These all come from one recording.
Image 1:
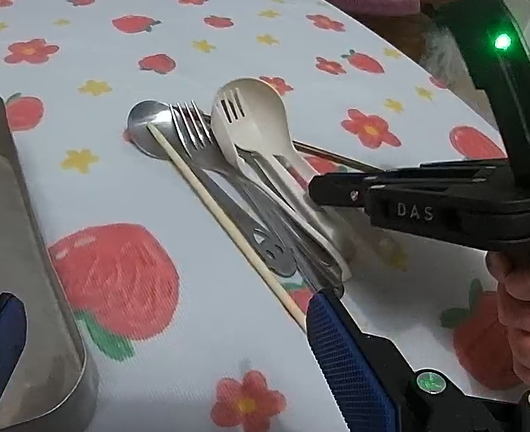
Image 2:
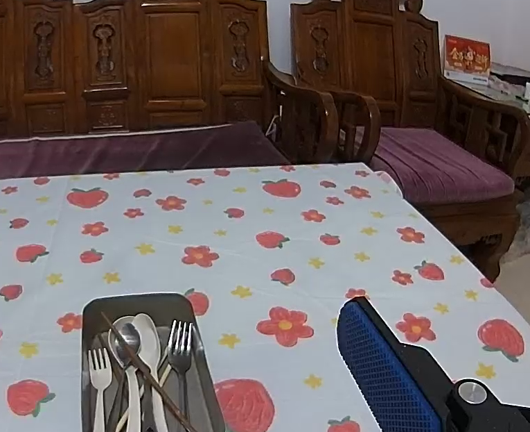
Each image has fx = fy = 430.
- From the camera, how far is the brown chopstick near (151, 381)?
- That's 41 centimetres.
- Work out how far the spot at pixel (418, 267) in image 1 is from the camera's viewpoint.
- Maybe 28 centimetres.
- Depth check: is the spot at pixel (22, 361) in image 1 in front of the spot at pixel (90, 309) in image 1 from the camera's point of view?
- Yes
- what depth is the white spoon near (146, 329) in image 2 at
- The white spoon near (146, 329) in image 2 sits about 46 centimetres away.
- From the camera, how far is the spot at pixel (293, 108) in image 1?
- It's 37 centimetres away.
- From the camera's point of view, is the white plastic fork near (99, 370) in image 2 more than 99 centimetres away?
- No
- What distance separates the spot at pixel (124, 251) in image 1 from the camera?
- About 23 centimetres from the camera.
